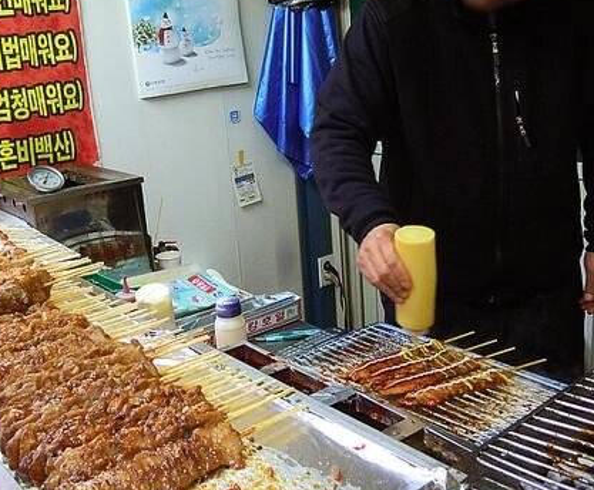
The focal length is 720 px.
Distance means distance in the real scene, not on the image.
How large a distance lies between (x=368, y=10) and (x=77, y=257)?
4.54 feet

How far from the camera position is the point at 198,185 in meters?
4.50

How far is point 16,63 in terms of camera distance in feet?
12.0

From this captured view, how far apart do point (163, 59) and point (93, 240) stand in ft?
4.33

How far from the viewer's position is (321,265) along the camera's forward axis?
16.9 feet

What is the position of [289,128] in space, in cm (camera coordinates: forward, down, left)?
(465, -74, 5)

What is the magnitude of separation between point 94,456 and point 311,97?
335 centimetres

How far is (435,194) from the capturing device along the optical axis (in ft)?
7.40

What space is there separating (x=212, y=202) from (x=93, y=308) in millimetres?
2359

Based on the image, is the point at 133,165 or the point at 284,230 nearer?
the point at 133,165

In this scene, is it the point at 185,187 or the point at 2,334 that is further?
the point at 185,187

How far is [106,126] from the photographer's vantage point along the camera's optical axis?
403cm

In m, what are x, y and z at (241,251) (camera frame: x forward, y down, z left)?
(4.79, 0.04, 0.37)

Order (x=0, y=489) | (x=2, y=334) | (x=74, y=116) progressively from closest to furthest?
(x=0, y=489), (x=2, y=334), (x=74, y=116)

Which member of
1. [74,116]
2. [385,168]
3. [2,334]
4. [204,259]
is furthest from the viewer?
[204,259]

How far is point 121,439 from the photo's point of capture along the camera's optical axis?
148 centimetres

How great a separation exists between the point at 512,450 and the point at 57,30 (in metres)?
3.26

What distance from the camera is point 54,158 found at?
12.6 ft

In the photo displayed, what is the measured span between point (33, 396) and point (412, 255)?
0.94m

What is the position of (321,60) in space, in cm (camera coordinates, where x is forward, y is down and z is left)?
(447, -113, -15)

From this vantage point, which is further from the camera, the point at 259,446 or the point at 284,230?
the point at 284,230

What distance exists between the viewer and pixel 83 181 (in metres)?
3.45

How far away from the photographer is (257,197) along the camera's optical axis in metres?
4.78
